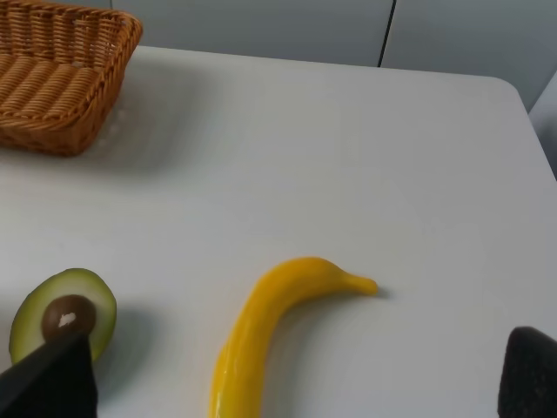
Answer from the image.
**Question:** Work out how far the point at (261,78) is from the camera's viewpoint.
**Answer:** About 60.4 centimeters

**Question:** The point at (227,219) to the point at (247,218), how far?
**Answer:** About 1.8 centimeters

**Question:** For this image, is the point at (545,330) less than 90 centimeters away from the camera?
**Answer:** Yes

